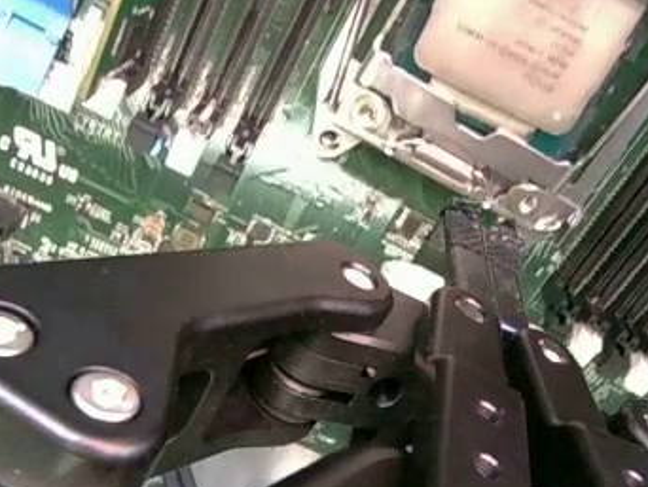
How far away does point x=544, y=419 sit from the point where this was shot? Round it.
10 cm
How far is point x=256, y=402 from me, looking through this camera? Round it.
11 cm
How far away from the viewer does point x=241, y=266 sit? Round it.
10 cm
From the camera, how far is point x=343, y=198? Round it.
20 cm
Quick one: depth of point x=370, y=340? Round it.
11 cm
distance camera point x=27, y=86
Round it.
19 cm
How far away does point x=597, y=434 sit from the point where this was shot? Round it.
10 cm
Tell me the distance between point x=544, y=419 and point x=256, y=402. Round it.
4 cm
